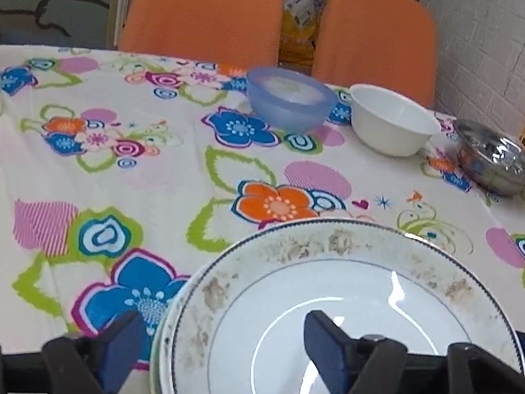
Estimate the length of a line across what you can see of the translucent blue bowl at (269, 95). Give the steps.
Real size ≈ 8.5 cm
Opposite edges: (248, 88), (329, 113)
Size in pixels = sqrt((329 - 248)^2 + (113 - 88)^2) = 85 px
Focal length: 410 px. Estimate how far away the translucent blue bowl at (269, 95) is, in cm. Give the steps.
Distance from the camera = focal length * real size / size in pixels = 410 * 8.5 / 85 = 41.0 cm
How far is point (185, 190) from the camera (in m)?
0.31
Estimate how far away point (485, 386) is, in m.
0.08
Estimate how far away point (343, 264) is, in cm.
22.3
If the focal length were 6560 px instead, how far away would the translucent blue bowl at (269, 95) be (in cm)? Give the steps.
Distance from the camera = focal length * real size / size in pixels = 6560 * 8.5 / 85 = 656.0 cm
